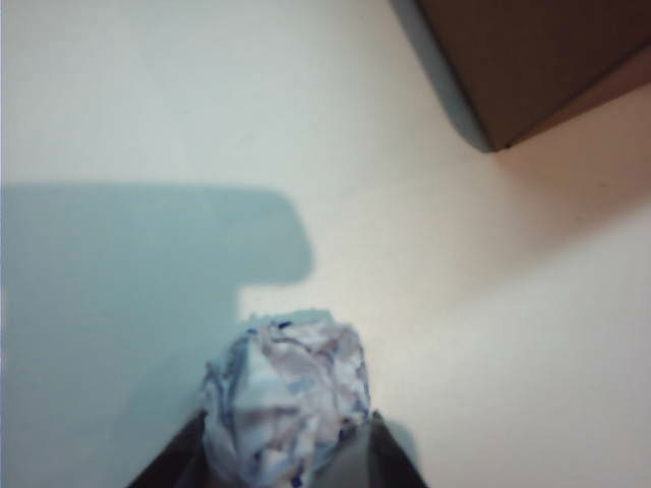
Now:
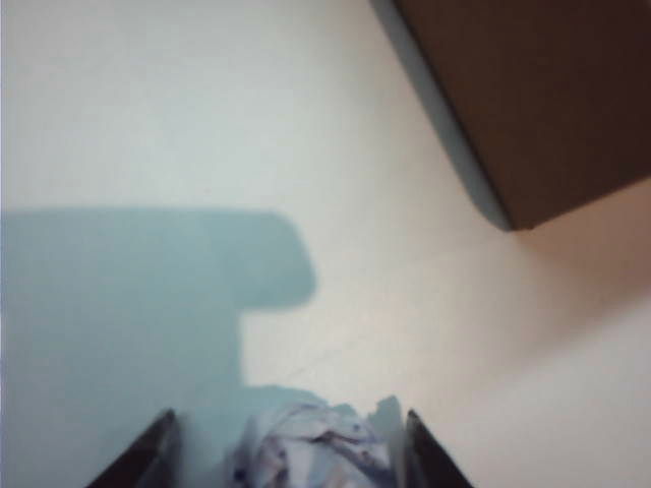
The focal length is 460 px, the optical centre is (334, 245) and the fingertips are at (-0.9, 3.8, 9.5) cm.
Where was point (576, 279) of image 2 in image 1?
[553, 198]
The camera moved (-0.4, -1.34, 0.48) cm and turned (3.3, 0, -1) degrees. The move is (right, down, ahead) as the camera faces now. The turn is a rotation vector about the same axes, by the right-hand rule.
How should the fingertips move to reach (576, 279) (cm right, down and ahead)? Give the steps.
In image 1: (553, 198)
Lens distortion: small
Without the rotation = (553, 198) rotated by (-3.3, 0, 1) degrees = (553, 228)
Shift in y = 228 − 279 = -51 px
Pixels from centre = 228 − 245 = -17 px
Depth = (focal length × move down − pixels from centre × move ahead) / shift = (460 × (-1.34) − (-17) × 0.48) / (-51) = (-616.4 − (-8.16)) / (-51) = -608.24 / (-51) = 11.9 cm
Right of the camera = (x − centre x) × depth / focal length = (576 − 334) × 11.9 / 460 = 6.3 cm
Down from the camera = (y − centre y) × depth / focal length = (279 − 245) × 11.9 / 460 = 0.9 cm
Offset = (right, down, depth) − fingertips = (6.3, 0.9, 11.9) − (-0.9, 3.8, 9.5) = (7.2, -2.9, 2.4) cm
Between the fingers? no
